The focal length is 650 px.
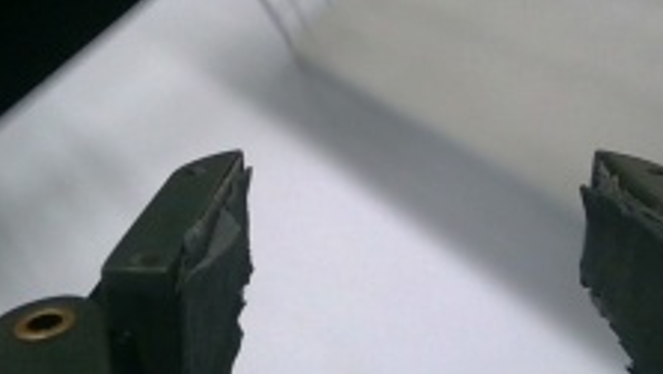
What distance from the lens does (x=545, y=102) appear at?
1.111ft

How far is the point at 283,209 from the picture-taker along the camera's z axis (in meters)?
0.391

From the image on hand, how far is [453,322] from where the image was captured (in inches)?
11.99

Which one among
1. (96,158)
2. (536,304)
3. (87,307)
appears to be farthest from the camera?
(96,158)

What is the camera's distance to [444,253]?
12.86 inches

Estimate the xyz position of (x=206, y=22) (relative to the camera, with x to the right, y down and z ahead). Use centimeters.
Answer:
(-10.4, -14.0, 54.6)

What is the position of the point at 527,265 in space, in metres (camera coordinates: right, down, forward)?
(0.093, 0.037, 0.303)

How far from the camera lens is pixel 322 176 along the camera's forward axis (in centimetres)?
39.2

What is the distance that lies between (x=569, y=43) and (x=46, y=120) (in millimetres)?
430

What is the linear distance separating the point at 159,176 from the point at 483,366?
0.877 feet

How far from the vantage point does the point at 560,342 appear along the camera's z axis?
10.90 inches

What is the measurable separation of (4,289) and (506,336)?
346mm

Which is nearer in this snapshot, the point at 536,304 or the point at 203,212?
the point at 203,212

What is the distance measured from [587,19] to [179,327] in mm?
346

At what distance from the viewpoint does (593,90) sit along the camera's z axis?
32.8cm

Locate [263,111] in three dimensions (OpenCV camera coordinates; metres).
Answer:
(-0.047, -0.053, 0.450)

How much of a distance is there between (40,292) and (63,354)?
1.362 ft

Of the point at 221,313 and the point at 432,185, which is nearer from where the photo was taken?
the point at 221,313

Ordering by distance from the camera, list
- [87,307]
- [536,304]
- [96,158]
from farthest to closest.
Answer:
[96,158]
[536,304]
[87,307]

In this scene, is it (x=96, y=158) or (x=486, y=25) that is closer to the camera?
(x=486, y=25)

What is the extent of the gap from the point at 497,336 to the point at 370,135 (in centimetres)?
15.3

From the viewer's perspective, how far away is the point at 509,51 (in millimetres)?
368

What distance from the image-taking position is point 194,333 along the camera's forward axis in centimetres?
7.4
